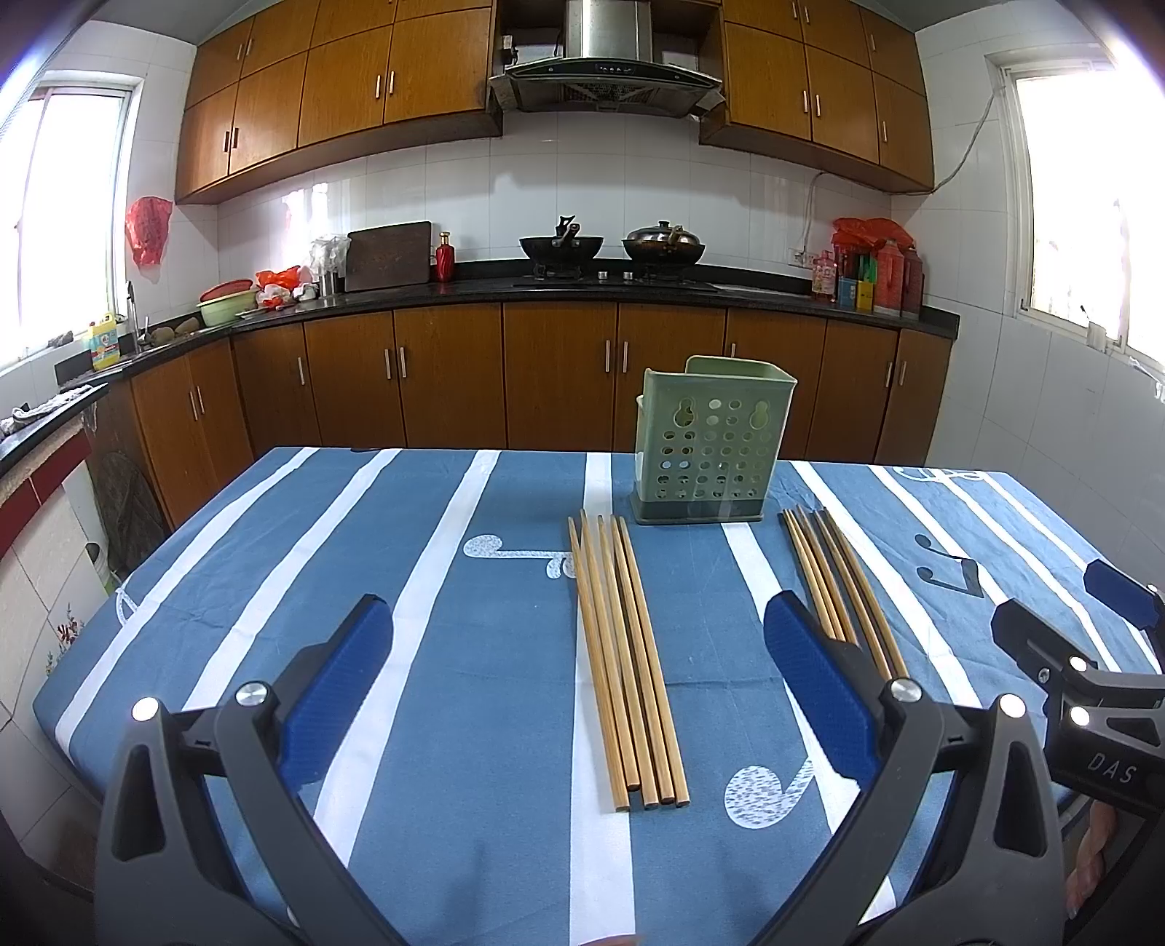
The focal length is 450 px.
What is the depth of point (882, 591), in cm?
31.5
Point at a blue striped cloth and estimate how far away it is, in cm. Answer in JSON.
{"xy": [463, 796], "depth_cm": 17.9}
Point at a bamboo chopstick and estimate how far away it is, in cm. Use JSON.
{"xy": [580, 566], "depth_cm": 34.9}
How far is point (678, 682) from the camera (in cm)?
25.2
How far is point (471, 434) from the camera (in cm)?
159.3
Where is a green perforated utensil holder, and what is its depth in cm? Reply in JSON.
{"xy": [710, 431], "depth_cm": 37.1}
